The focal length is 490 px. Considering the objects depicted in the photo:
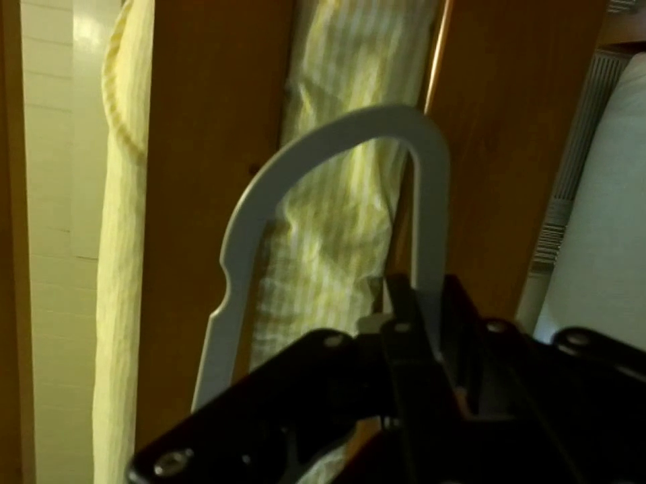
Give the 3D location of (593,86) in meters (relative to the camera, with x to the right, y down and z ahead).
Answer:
(0.729, -0.420, 1.315)

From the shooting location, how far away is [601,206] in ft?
3.965

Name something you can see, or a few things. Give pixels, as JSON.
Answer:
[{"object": "hanger", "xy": [334, 140]}]

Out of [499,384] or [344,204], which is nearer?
[499,384]

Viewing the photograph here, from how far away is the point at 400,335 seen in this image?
12.3cm

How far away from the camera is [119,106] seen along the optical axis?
32.7cm

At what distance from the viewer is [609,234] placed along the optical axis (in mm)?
1163

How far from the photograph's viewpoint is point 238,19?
0.884ft

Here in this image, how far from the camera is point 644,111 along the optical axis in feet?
3.599

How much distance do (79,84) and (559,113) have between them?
53.71 inches

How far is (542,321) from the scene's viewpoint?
4.628 feet

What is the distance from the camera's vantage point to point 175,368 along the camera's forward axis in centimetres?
33.3

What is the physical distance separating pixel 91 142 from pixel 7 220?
1.246 metres

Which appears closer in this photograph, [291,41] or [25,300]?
[291,41]

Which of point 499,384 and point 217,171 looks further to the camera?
point 217,171

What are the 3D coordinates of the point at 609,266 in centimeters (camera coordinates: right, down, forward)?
(67.8, 5.8, 114.8)

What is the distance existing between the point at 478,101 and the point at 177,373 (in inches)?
10.19

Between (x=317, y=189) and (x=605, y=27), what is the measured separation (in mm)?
1207
